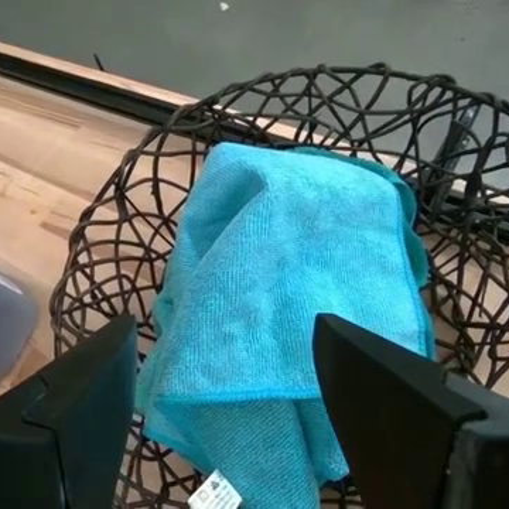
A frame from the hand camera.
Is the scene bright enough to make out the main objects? Yes, the scene is well lit and the main objects are easy to make out.
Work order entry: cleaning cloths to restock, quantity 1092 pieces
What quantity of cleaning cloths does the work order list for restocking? The work order lists 1092 pieces.
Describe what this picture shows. Bright blue cloths with a white tag sit in a dark, open-weave basket on a wooden surface, with two black gripper fingers reaching in from the bottom of the view.
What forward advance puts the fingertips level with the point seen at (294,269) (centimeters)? 13.6
